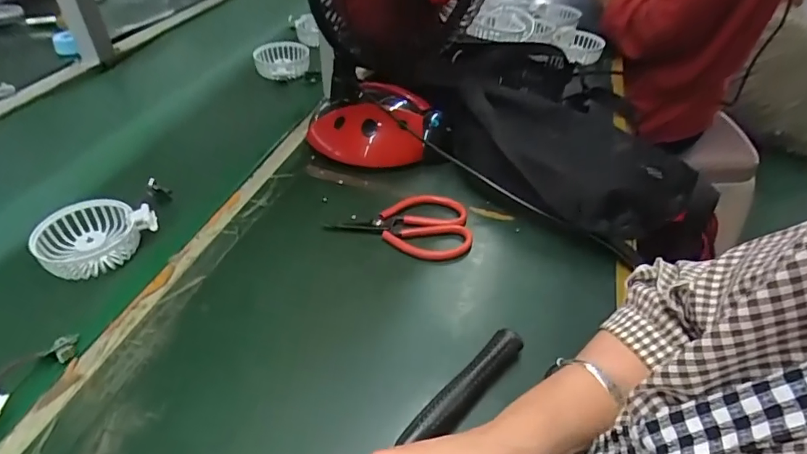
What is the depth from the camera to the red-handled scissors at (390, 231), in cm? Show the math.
Opposite edges: (325, 228), (468, 228)
Real span across the line of sight ≈ 15.0 cm
Span in pixels = 468 - 325 = 143 px
Focal length ≈ 490 px
Distance = focal length * real span / span in pixels = 490 * 15.0 / 143 = 51.4 cm
